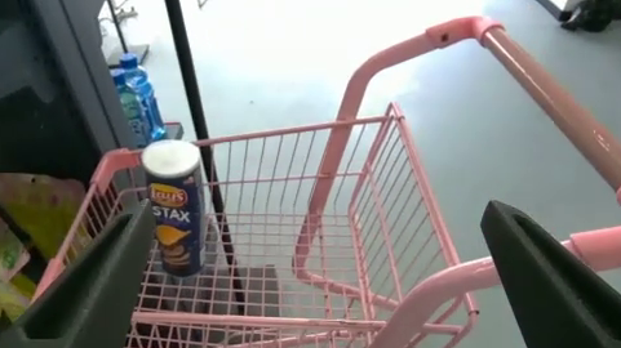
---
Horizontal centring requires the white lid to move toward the right.
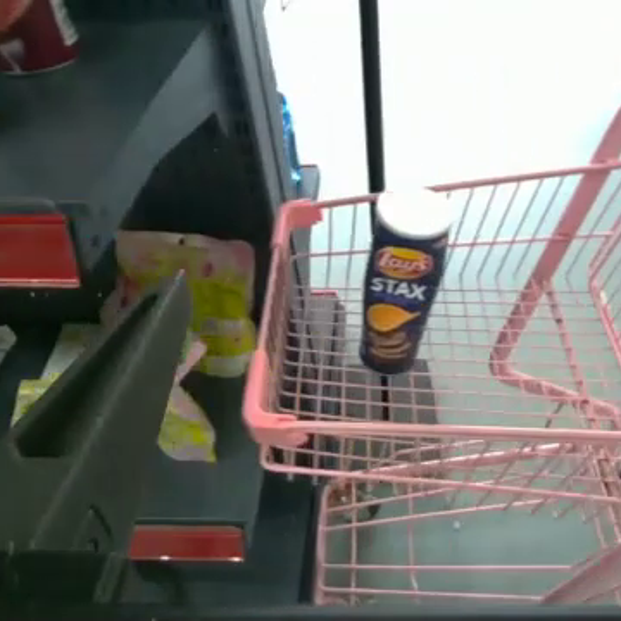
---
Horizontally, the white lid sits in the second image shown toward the right.
